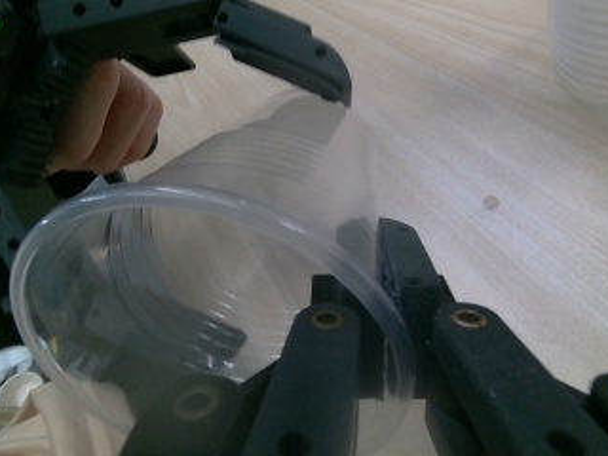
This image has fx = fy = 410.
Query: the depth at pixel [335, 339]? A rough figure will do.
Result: about 65 millimetres
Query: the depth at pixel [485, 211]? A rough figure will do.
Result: about 161 millimetres
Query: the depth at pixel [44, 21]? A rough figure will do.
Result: about 113 millimetres
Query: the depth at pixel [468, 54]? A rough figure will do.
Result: about 202 millimetres
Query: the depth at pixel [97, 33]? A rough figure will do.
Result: about 114 millimetres
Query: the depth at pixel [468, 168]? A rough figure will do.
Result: about 174 millimetres
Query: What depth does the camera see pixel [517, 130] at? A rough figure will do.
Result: about 169 millimetres
